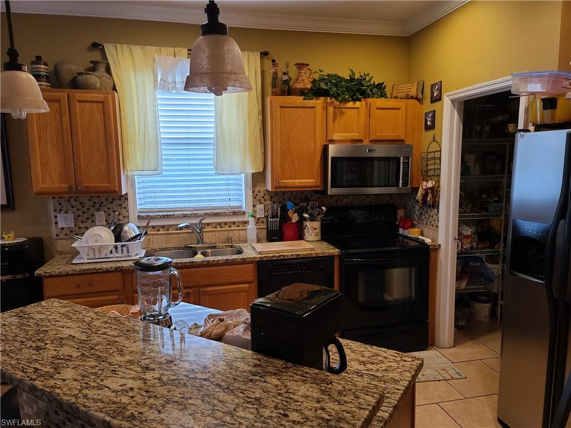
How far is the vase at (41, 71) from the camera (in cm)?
307.1
